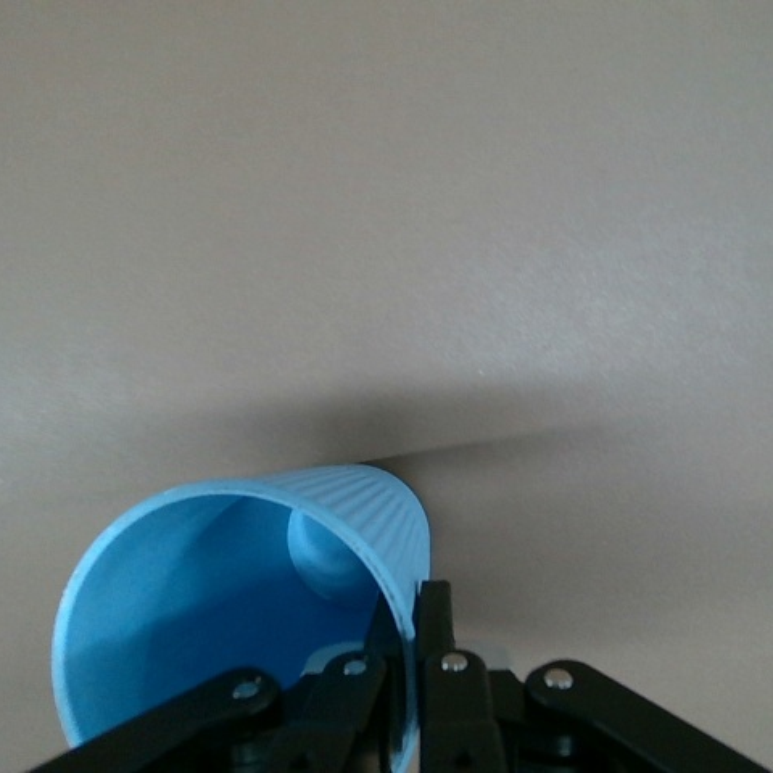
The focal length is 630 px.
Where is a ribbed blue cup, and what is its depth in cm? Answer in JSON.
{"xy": [223, 575], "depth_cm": 19.7}
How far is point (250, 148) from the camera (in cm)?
24.6
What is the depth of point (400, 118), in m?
0.242
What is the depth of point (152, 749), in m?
0.094
